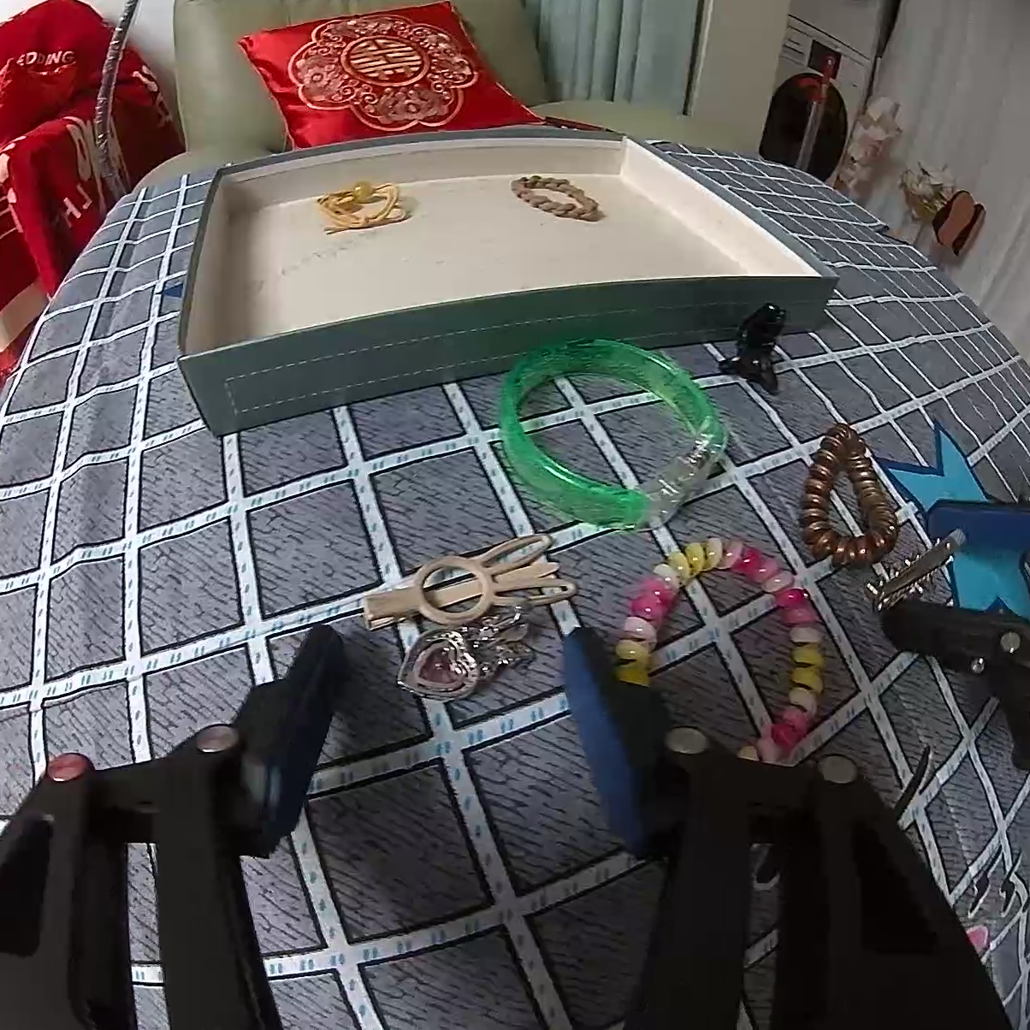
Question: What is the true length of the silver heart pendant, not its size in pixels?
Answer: 32 millimetres.

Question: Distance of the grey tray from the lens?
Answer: 173 millimetres.

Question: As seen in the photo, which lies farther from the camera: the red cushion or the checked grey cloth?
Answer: The red cushion.

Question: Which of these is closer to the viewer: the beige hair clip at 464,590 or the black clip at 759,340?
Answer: The beige hair clip.

